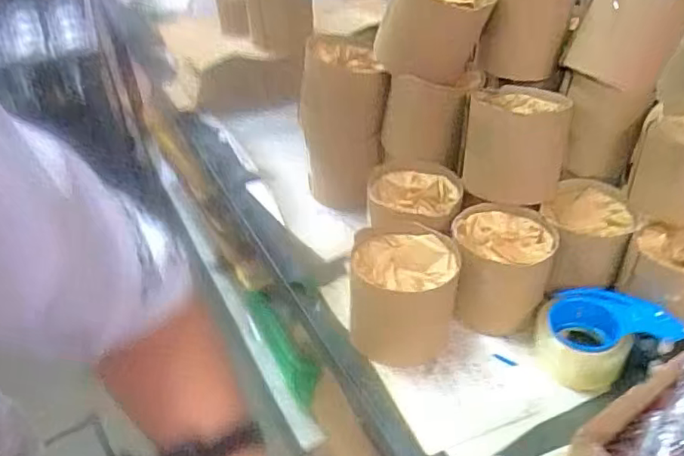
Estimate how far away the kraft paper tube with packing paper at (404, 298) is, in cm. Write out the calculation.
Edges: (404, 227), (404, 369)
Actual size ≈ 16.0 cm
Apparent size = 369 - 227 = 142 px
Focal length ≈ 590 px
Distance from the camera = focal length * actual size / apparent size = 590 * 16.0 / 142 = 66.5 cm
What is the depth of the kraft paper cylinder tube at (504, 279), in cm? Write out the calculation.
Edges: (501, 206), (501, 338)
Actual size ≈ 15.8 cm
Apparent size = 338 - 206 = 132 px
Distance from the camera = focal length * actual size / apparent size = 590 * 15.8 / 132 = 70.6 cm
